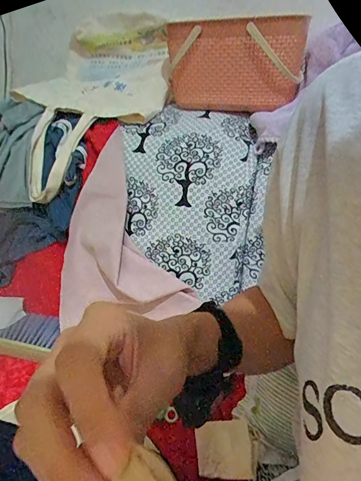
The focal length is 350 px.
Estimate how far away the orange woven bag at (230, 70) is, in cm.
67.2
